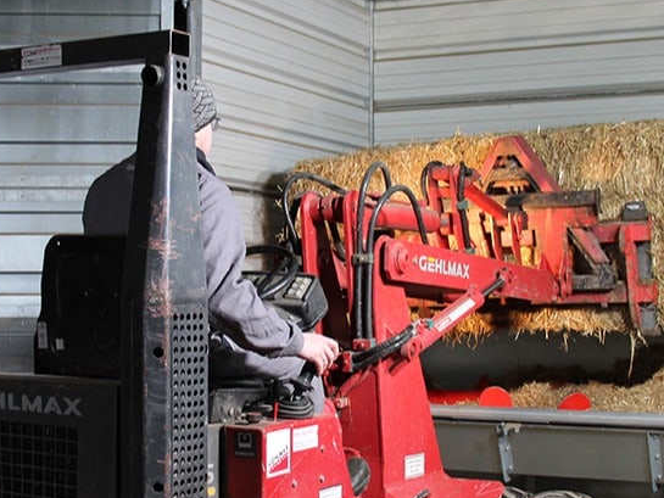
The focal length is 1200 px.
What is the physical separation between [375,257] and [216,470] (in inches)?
60.6

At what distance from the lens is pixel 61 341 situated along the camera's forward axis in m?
3.37

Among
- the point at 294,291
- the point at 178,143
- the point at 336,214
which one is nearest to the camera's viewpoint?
the point at 178,143

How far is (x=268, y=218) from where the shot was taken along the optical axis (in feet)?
27.0

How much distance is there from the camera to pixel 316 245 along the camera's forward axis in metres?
4.90

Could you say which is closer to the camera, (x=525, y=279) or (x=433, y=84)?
(x=525, y=279)

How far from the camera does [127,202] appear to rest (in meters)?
3.48

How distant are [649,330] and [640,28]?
2635 millimetres

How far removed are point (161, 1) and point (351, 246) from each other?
2.90 meters

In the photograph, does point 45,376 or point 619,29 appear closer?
point 45,376

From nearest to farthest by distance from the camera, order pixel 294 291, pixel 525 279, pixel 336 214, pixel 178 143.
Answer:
1. pixel 178 143
2. pixel 294 291
3. pixel 336 214
4. pixel 525 279

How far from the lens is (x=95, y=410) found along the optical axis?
3.14 metres

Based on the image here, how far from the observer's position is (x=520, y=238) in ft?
22.6

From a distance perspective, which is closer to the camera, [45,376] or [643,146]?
[45,376]

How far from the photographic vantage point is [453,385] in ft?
27.4

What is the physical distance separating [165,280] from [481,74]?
648 cm

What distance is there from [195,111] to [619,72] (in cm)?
562

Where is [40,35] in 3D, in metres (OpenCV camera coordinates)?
(-1.73, -1.27, 7.14)

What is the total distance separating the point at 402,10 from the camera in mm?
9362

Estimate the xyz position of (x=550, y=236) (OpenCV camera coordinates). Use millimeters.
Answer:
(1246, -70, 6833)

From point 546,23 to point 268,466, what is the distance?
6187mm

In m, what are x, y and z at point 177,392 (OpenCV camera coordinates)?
(-0.39, 0.36, 3.06)

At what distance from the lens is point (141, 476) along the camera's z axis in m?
3.03
